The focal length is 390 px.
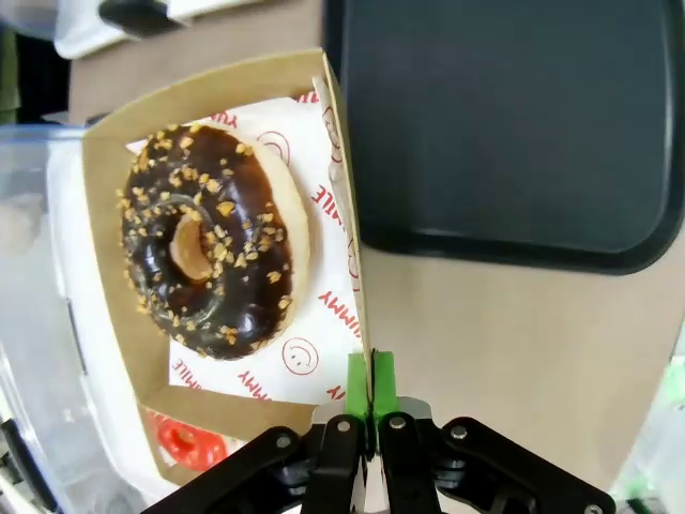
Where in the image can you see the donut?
[209, 239]

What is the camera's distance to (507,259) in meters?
0.25

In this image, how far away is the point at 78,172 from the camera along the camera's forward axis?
337 millimetres

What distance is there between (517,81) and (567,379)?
22.3 cm

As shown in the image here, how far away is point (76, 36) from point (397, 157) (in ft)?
1.16

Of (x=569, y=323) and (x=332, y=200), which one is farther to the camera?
(x=569, y=323)

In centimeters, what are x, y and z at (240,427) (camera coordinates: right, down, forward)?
(-5.6, 7.6, 18.0)

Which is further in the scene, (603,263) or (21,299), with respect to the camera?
(21,299)

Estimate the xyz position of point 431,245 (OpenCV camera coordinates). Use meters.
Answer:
(0.056, -0.022, 0.261)

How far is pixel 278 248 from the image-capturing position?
0.460 ft

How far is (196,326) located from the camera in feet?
0.50

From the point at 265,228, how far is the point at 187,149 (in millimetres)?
45

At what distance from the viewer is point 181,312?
15.2 centimetres

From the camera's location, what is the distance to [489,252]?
0.25 meters

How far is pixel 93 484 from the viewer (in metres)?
0.40

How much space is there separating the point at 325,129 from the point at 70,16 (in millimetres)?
385

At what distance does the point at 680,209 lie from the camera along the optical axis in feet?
0.66

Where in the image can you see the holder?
(345, 182)

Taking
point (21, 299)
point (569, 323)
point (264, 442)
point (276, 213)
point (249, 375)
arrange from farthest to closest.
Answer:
point (21, 299) → point (569, 323) → point (249, 375) → point (276, 213) → point (264, 442)
